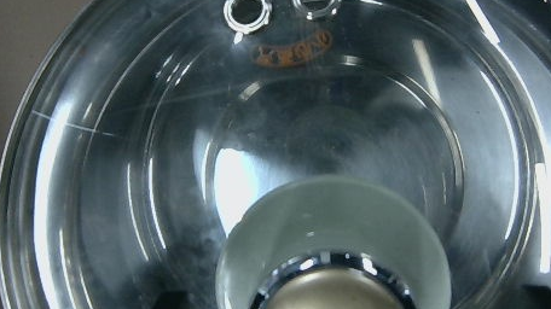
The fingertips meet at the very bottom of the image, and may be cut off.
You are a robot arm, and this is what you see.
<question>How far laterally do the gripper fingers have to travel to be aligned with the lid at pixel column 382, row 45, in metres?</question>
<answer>right: 0.023 metres</answer>
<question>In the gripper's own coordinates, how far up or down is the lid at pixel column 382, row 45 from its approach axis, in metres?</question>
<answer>up: 0.072 metres</answer>
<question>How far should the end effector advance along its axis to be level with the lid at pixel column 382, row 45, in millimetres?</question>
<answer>116 millimetres</answer>
